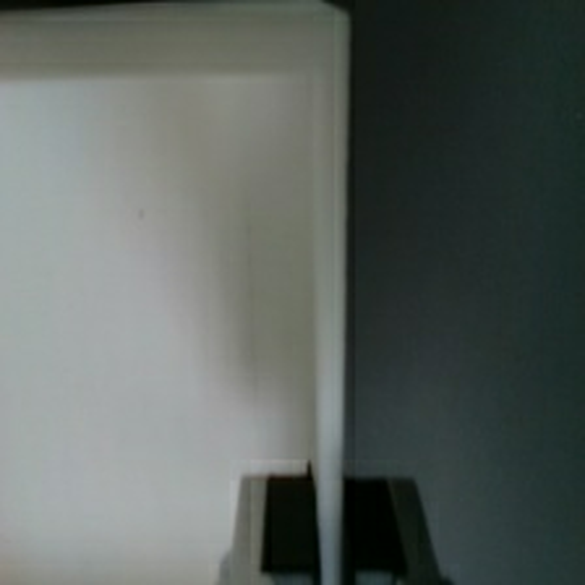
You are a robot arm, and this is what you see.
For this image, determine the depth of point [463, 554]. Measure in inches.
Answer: ~9 in
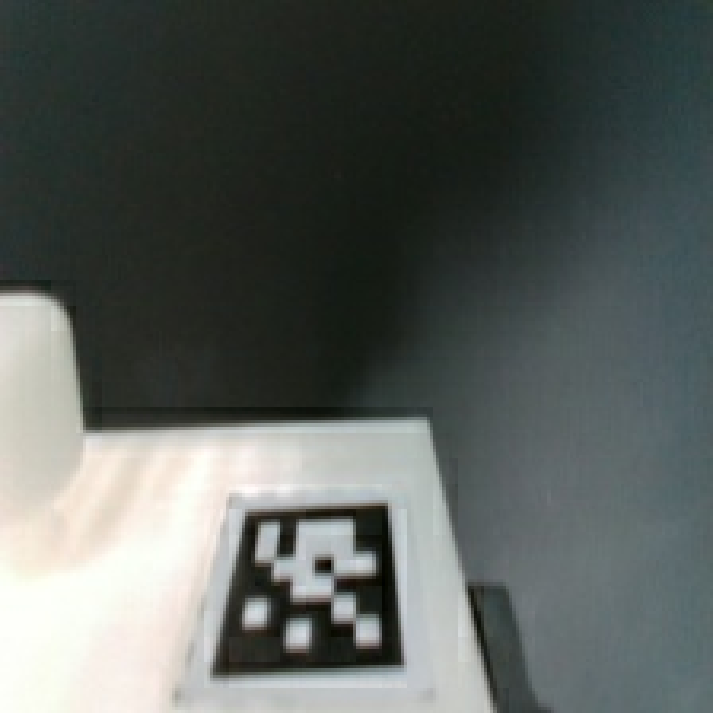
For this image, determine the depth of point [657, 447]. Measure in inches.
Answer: ~5 in
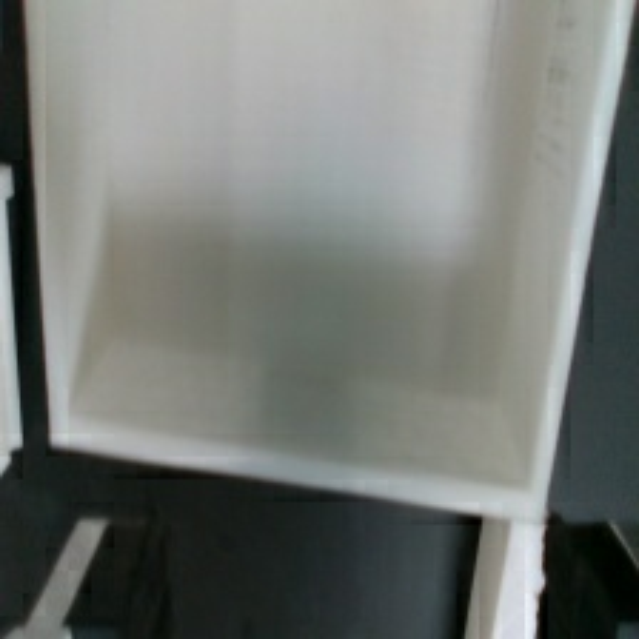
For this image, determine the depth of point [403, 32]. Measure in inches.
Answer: ~8 in
